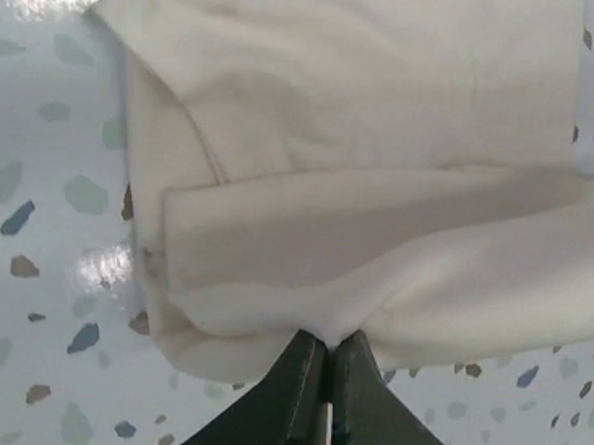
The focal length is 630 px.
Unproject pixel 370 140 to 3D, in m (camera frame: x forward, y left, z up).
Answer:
(0.307, -0.036, 0.040)

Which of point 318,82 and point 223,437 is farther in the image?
point 318,82

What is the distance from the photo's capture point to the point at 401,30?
304 millimetres

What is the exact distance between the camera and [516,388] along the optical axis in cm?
39.4

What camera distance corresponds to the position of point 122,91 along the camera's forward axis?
0.266 m

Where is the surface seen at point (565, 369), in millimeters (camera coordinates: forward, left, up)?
(408, -181, -99)

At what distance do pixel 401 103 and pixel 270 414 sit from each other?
0.804 feet

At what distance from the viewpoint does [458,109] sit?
328 mm

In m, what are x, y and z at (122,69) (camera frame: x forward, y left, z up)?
(0.264, 0.069, 0.062)

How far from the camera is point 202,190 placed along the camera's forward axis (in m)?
0.273

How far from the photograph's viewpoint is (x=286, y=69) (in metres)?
0.284

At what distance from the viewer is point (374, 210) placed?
300 millimetres

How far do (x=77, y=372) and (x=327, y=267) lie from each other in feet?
0.386

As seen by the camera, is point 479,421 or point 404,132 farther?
point 479,421

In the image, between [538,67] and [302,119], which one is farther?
[538,67]

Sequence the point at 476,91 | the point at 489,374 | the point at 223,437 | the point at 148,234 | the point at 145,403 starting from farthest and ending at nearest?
the point at 489,374 → the point at 476,91 → the point at 145,403 → the point at 148,234 → the point at 223,437

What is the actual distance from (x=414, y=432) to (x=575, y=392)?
38.8cm

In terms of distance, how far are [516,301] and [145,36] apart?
176 mm

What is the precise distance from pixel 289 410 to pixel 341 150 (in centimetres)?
21.8

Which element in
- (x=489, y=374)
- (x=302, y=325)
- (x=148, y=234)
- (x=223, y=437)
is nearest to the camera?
(x=223, y=437)

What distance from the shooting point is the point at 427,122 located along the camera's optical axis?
32.0 cm

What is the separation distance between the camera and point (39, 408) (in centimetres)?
28.0
